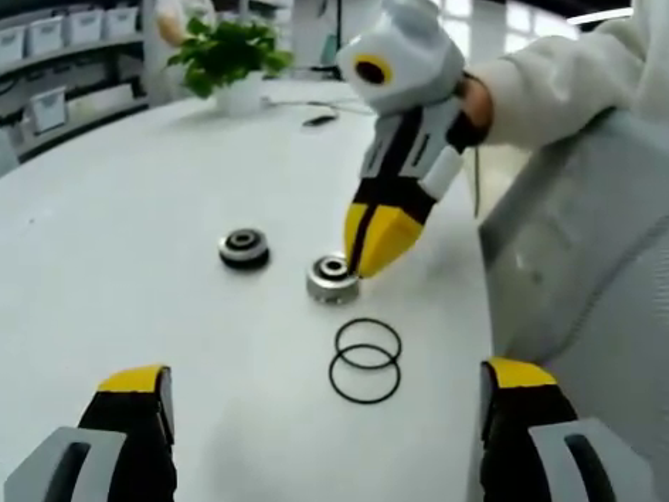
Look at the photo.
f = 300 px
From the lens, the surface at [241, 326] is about 19.8 centimetres away.
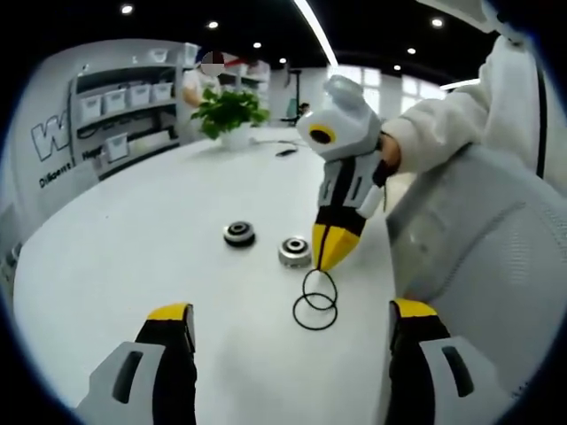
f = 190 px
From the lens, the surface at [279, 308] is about 16.9 centimetres away.
